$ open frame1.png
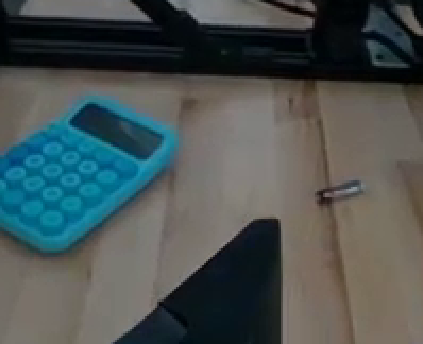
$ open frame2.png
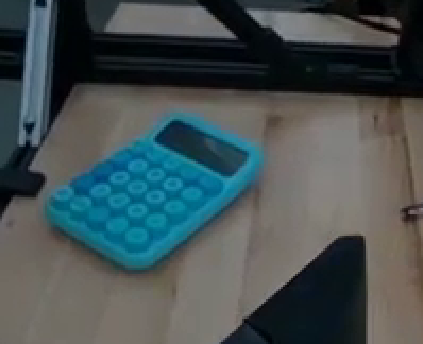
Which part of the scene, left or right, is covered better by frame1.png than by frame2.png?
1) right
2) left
1)
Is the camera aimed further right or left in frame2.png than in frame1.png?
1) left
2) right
1)
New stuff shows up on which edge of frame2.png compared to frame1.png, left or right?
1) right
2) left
2)
